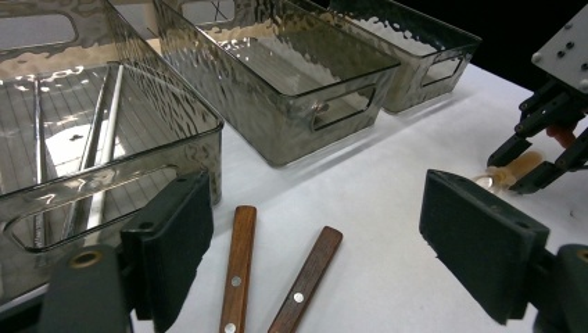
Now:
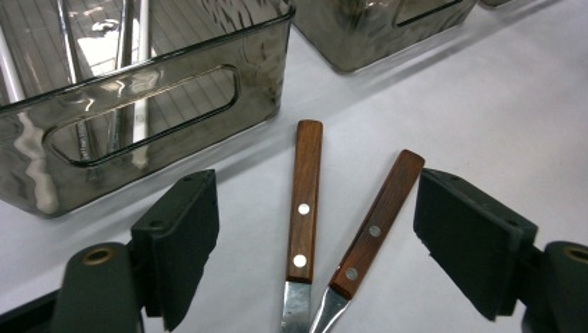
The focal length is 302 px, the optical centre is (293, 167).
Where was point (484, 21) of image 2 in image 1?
[390, 123]
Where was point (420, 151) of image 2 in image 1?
[339, 227]
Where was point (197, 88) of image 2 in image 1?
[150, 181]
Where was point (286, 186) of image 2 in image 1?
[223, 263]
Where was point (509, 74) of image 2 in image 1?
[411, 162]
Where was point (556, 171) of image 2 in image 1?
hidden
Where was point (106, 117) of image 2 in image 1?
[64, 209]
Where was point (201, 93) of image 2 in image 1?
[154, 187]
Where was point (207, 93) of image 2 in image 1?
[158, 187]
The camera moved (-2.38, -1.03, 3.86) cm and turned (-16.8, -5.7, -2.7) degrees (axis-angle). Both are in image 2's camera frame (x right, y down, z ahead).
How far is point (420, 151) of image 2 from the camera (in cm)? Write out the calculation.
Same point in image 1: (339, 227)
Lens distortion: small
Corrected for the turn = (339, 227) rotated by (16.8, 5.7, 2.7) degrees = (369, 141)
Shift in x = 369 - 420 = -51 px
Pixels from centre = 369 - 293 = 76 px
Depth = (focal length * move right - pixels from centre * move ahead) / shift = (302 * (-2.38) - 76 * 3.86) / (-51) = (-718.76 - 293.36) / (-51) = -1012.12 / (-51) = 19.8 cm
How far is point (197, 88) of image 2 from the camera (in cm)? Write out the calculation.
Same point in image 1: (150, 181)
Lens distortion: small
Corrected for the turn = (150, 181) rotated by (16.8, 5.7, 2.7) degrees = (183, 86)
Shift in x = 183 - 197 = -14 px
Pixels from centre = 183 - 293 = -110 px
Depth = (focal length * move right - pixels from centre * move ahead) / shift = (302 * (-2.38) - (-110) * 3.86) / (-14) = (-718.76 - (-424.6)) / (-14) = -294.16 / (-14) = 21.0 cm
